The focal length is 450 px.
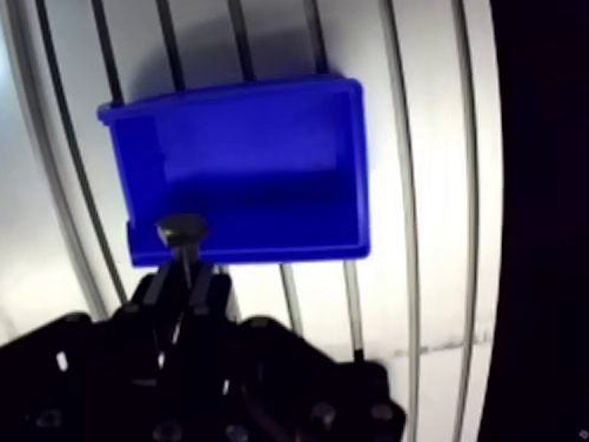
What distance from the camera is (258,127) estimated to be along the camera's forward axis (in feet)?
1.013

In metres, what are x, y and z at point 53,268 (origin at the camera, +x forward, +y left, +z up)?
(0.358, 0.213, -0.042)

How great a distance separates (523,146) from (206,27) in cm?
117.4

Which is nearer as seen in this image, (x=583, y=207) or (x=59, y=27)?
(x=59, y=27)

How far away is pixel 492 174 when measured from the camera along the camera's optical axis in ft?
1.023

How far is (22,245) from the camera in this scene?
0.350m

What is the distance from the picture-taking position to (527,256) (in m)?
1.323

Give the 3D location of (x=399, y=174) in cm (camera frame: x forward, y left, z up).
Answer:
(31.8, -7.5, 3.3)

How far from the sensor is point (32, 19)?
11.18 inches

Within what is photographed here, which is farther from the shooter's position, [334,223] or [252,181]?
[252,181]

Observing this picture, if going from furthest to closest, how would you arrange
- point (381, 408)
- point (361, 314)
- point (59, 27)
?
point (361, 314) → point (59, 27) → point (381, 408)

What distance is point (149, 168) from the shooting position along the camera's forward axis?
311mm

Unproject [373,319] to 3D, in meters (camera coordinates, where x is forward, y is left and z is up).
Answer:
(0.367, -0.066, -0.081)

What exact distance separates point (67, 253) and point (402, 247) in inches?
10.90

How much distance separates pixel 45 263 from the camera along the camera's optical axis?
1.169 ft

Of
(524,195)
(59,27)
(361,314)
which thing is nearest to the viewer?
(59,27)

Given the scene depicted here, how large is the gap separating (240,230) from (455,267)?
174mm

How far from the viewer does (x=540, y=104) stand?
1145 mm

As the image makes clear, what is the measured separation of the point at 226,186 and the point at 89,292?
0.537ft

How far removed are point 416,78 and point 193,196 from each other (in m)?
0.183

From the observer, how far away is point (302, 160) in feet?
1.034

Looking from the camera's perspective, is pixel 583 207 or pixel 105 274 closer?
pixel 105 274

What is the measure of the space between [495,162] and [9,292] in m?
0.445
